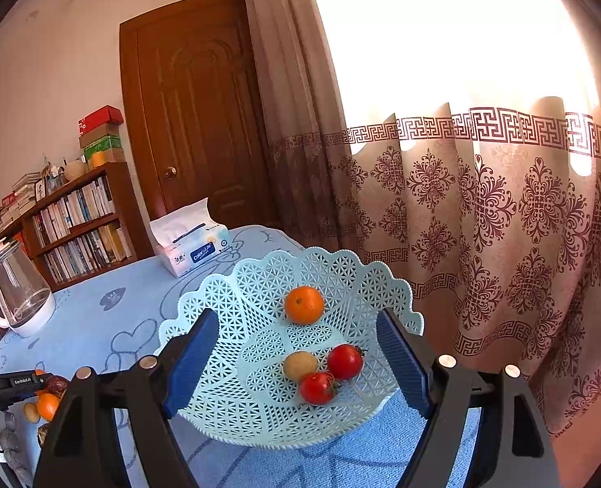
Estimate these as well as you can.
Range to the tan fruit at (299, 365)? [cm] 17.6
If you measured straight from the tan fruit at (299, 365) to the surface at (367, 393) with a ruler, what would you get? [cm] 5.8
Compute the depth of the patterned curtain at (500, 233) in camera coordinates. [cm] 28.2
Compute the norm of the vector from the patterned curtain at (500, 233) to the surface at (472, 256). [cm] 7.5
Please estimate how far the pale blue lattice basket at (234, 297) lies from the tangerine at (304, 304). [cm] 8.3
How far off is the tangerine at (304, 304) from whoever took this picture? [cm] 23.3
